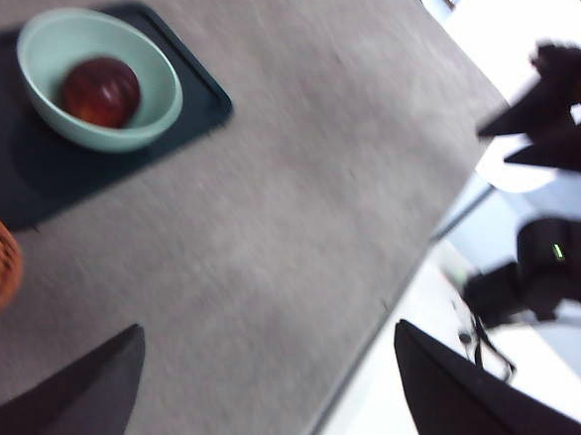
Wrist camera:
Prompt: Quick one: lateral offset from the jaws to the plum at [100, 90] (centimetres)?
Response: 13.3cm to the left

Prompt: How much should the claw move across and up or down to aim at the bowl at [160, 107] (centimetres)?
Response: 9.8cm to the left, 3.1cm up

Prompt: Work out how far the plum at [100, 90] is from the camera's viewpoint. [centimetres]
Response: approximately 35.1cm

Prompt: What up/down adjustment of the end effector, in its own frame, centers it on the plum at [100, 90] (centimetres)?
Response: 4.7cm up

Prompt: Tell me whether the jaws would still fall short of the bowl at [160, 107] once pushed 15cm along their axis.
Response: yep

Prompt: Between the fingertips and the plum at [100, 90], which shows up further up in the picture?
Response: the plum at [100, 90]

